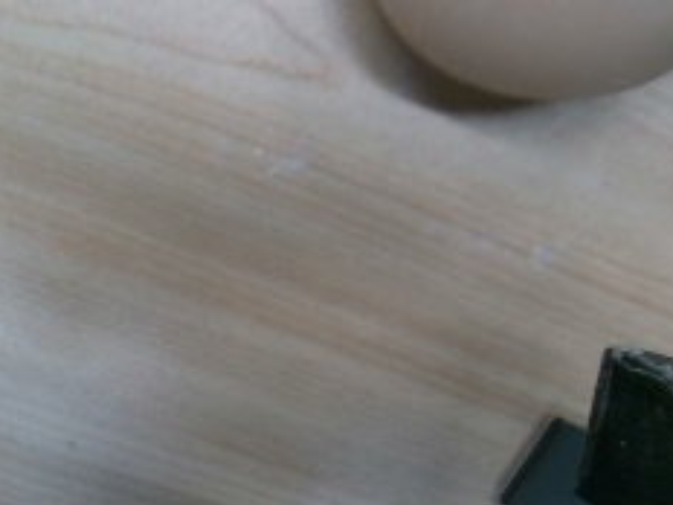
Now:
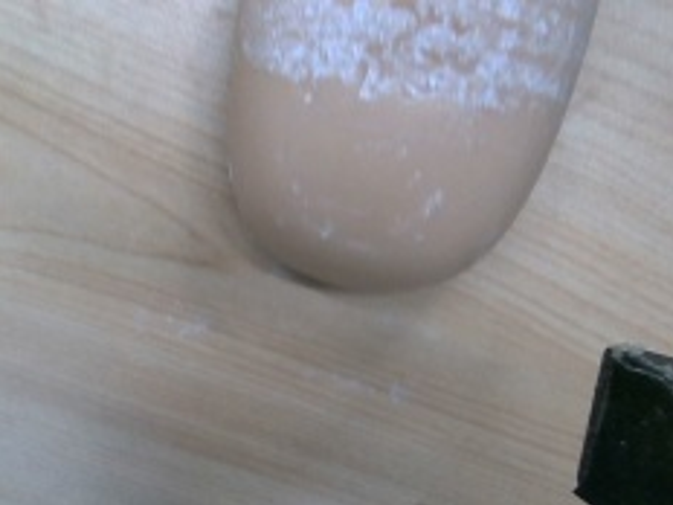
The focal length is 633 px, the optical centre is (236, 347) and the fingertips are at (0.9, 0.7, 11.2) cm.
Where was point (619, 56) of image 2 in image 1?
out of view
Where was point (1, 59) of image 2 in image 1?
out of view
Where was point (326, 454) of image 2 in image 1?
[443, 335]
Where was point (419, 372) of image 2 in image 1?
[569, 231]
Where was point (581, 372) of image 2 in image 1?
out of view
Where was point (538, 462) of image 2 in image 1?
out of view
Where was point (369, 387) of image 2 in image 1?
[505, 249]
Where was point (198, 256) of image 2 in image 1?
[299, 66]
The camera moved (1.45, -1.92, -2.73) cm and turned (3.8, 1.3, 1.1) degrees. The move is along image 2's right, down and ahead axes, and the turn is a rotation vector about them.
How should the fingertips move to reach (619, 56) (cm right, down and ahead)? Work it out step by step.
In image 1: out of view, so can't triangulate
Depth: about 12.1 cm
Right of the camera = (x - centre x) * depth / focal length = (619 - 236) * 12.1 / 633 = 7.3 cm
Down from the camera = (y - centre y) * depth / focal length = (56 - 347) * 12.1 / 633 = -5.6 cm
From the fingertips = (right, down, depth) - fingertips = (7.3, -5.6, 12.1) - (0.9, 0.7, 11.2) = (6.4, -6.3, 0.9) cm
If I closed now, would that point be between the fingertips? no
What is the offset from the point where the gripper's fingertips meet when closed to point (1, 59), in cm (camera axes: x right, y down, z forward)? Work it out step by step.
In image 1: out of view, so can't triangulate
Depth: about 11.9 cm
Right of the camera = (x - centre x) * depth / focal length = (1 - 236) * 11.9 / 633 = -4.4 cm
Down from the camera = (y - centre y) * depth / focal length = (59 - 347) * 11.9 / 633 = -5.4 cm
From the fingertips = (right, down, depth) - fingertips = (-4.4, -5.4, 11.9) - (0.9, 0.7, 11.2) = (-5.3, -6.1, 0.7) cm
If I closed now, would that point be between the fingertips? no
